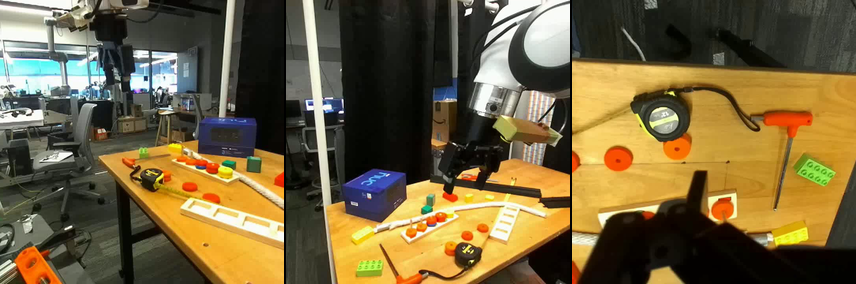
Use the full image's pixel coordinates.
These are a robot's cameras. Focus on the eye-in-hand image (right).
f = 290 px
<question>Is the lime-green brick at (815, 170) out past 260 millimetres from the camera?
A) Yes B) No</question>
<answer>A</answer>
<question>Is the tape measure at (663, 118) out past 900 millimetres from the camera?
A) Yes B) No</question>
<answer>B</answer>
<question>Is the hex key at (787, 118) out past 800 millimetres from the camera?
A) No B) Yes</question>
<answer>A</answer>
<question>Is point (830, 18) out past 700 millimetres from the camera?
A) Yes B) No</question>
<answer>A</answer>
